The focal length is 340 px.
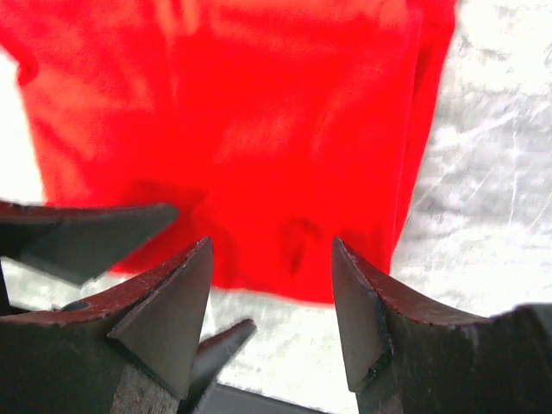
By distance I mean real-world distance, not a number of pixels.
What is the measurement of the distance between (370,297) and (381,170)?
12.2 cm

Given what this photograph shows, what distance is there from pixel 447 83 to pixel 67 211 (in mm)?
222

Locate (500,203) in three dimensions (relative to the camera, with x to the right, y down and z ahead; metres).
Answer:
(0.133, -0.001, 0.205)

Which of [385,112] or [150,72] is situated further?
[150,72]

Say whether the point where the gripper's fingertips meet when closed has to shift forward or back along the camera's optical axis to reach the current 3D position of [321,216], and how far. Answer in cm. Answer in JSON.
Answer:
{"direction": "forward", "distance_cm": 5.7}

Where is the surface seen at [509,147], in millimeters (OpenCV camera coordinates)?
(131, -34, 194)

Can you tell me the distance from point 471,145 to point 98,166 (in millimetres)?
243

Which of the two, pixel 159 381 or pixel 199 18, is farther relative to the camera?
pixel 199 18

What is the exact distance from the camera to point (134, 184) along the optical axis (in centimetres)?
23.6

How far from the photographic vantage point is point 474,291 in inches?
9.00

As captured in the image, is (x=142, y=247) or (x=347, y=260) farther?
(x=142, y=247)

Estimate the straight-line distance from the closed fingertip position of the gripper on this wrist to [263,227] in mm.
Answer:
70

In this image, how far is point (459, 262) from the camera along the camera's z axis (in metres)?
0.22

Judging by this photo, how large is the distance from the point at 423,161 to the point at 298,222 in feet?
0.28

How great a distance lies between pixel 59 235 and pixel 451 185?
0.739ft

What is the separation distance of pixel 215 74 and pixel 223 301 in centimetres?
17.2

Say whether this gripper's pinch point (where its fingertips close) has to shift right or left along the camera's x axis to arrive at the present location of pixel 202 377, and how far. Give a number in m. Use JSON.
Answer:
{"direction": "left", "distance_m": 0.032}

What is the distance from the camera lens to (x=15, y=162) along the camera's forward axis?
0.882 ft

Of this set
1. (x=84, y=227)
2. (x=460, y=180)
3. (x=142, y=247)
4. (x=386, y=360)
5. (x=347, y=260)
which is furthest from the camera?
(x=142, y=247)

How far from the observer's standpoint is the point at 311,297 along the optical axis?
0.721 feet

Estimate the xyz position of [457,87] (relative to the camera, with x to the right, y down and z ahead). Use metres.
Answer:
(0.098, -0.066, 0.189)

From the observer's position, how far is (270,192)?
213 millimetres

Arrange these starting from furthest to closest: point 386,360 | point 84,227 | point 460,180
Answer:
point 460,180
point 84,227
point 386,360

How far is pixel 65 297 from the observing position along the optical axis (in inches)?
12.27

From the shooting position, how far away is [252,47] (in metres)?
0.19

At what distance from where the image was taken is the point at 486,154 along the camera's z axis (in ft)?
0.65

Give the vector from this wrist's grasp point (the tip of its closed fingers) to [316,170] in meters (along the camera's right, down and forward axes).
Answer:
(0.026, -0.039, 0.052)
